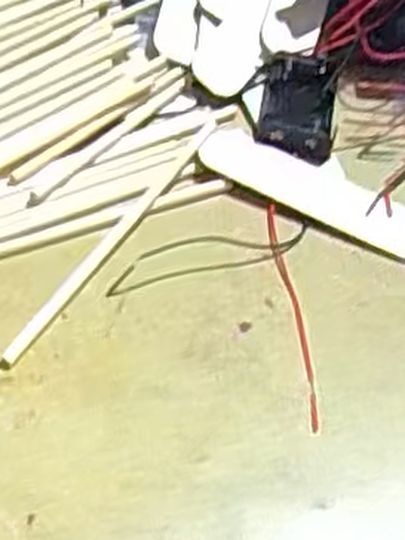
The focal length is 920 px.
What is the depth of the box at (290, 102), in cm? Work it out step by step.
Edge pixels: (310, 56), (310, 163)
Actual size ≈ 4.9 cm
Size in pixels = 163 − 56 = 107 px
Depth = focal length × actual size ÷ size in pixels = 920 × 4.9 ÷ 107 = 42.1 cm
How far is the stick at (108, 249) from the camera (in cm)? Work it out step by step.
Edge pixels: (216, 121), (0, 368)
Actual size ≈ 13.1 cm
Size in pixels = √((216 − 0)² + (368 − 121)²) = 328 px
Depth = focal length × actual size ÷ size in pixels = 920 × 13.1 ÷ 328 = 36.7 cm
